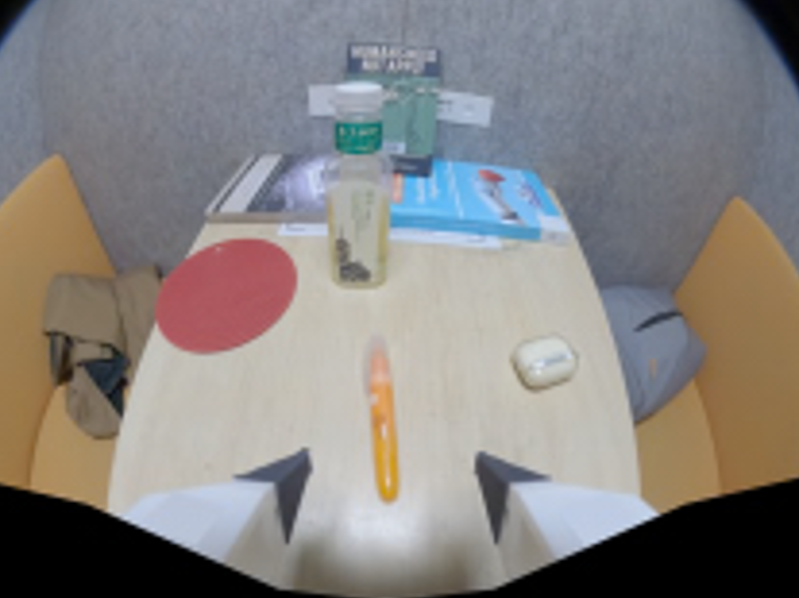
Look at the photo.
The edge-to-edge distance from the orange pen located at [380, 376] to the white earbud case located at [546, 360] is 11.1 cm.
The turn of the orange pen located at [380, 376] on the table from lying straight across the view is 87 degrees.
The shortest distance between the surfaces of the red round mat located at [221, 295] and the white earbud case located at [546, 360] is 22.5 cm.
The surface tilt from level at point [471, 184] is 1 degree.
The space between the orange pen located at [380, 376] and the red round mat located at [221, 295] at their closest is 10.2 cm.
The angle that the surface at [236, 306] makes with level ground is 1 degree.
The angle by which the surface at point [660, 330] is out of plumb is 79 degrees.
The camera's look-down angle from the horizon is 47 degrees.
